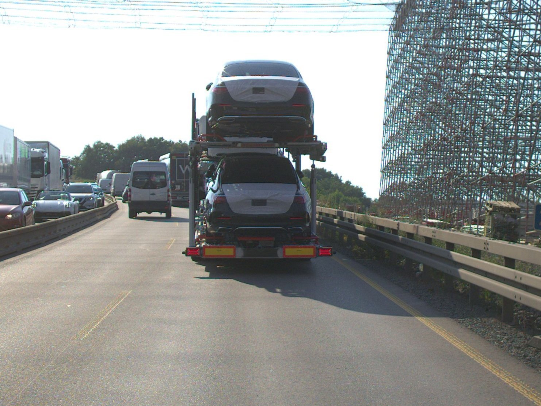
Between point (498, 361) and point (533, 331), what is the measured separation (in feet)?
8.22

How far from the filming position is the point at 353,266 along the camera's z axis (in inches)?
935

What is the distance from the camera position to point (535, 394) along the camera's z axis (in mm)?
9281

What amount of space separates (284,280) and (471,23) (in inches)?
1753

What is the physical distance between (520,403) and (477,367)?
72.6 inches

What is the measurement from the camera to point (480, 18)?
54711mm

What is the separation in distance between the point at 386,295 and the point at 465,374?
717cm

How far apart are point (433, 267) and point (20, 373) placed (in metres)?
11.2

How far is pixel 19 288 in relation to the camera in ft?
59.1

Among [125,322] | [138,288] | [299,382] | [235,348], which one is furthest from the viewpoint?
[138,288]

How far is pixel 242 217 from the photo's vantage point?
20.6 m

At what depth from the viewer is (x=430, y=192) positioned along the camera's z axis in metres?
72.3

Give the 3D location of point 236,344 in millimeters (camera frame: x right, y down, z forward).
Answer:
(-329, 1365, 12207)

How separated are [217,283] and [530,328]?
688 cm

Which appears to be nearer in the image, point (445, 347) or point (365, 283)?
point (445, 347)

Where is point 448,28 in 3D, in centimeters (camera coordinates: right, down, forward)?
(964, -938, 6772)

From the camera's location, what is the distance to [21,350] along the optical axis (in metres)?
11.4

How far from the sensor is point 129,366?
10.4 meters

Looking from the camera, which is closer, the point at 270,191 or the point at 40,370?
the point at 40,370

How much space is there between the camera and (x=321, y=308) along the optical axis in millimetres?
15734

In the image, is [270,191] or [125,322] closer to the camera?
[125,322]

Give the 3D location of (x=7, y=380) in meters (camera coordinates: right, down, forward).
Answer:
(-2.06, 1.38, 9.80)

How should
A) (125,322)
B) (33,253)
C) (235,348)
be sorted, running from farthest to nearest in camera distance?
1. (33,253)
2. (125,322)
3. (235,348)
